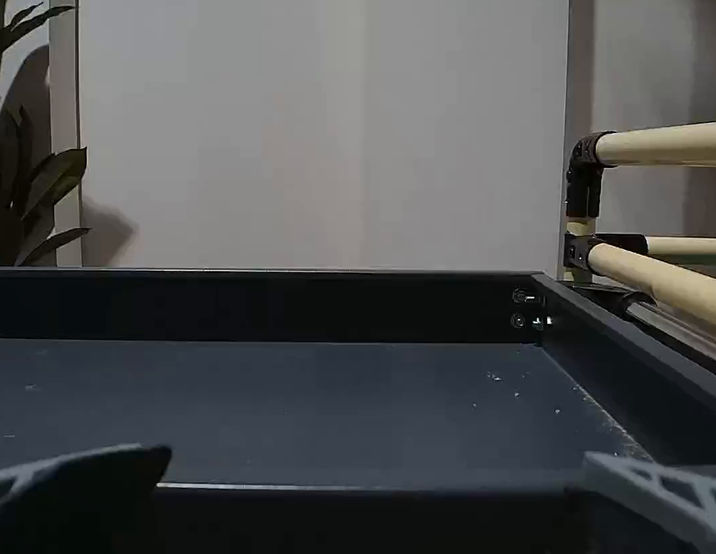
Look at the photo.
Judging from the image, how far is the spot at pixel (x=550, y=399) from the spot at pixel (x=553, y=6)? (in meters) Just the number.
1.530
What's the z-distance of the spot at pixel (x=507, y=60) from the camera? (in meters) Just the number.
1.664
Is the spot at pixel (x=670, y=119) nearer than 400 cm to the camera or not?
Yes.
